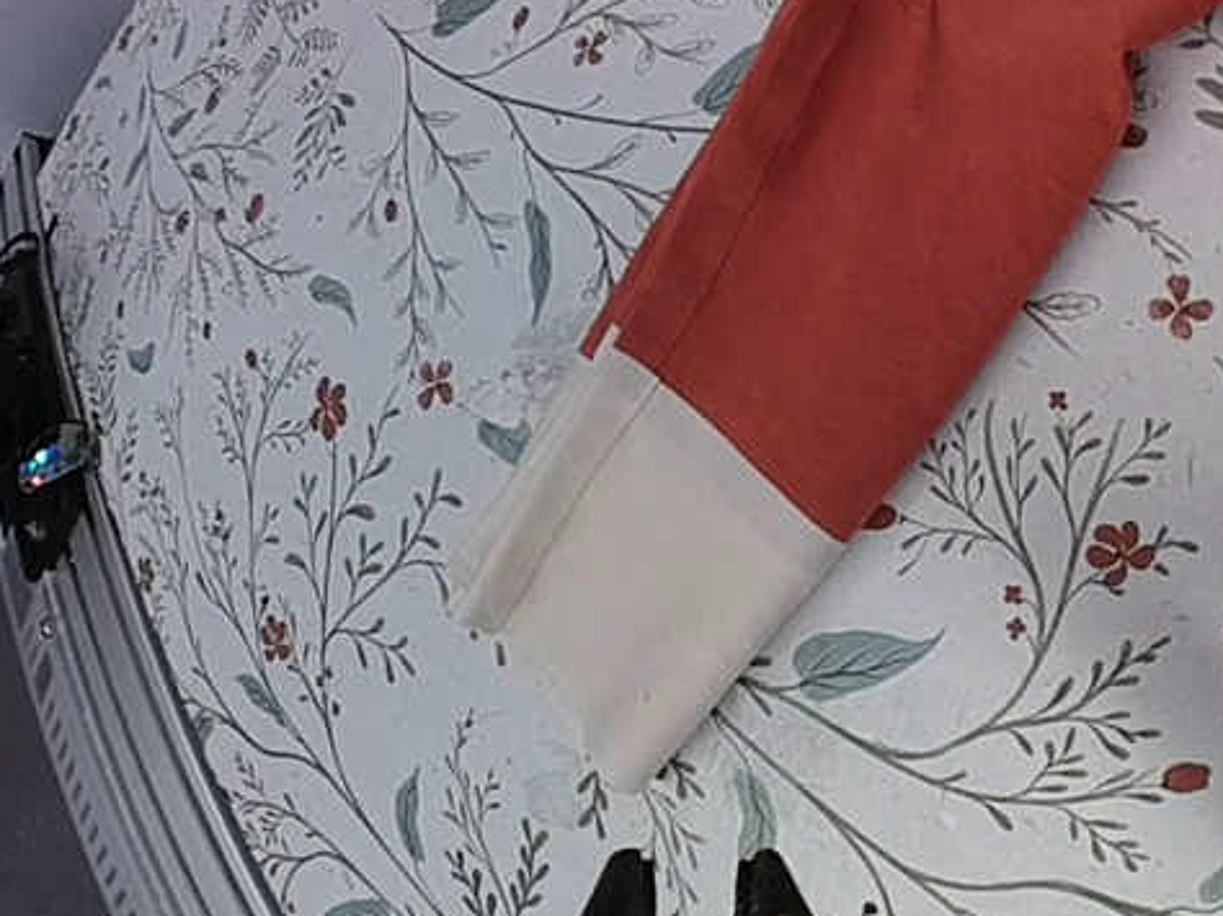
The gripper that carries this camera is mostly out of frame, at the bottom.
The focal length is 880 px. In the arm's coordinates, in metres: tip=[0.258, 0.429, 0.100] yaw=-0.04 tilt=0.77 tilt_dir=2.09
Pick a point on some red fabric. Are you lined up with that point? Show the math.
Red fabric: at (914, 143)
Spot straight below the gripper: (883, 755)
Gap right in the picture ~ 0.019 m
Gap up in the picture ~ 0.121 m
Picture right, in the arm's axes = (cos(yaw), sin(yaw)) = (cos(-0.04), sin(-0.04)) = (0.999, -0.040)
Picture up, in the arm's axes = (-sin(yaw), cos(yaw)) = (0.040, 0.999)
Move = gap right * picture right + gap up * picture up = 0.019 * (0.999, -0.040) + 0.121 * (0.040, 0.999) = (0.024, 0.120) m
New position = tip + move = (0.258, 0.429) + (0.024, 0.120) = (0.282, 0.549) m
Length of the move = sqrt(0.024**2 + 0.120**2) = 0.122 m
Lined up (within 0.02 m)? 0.122 >= 0.02, so no
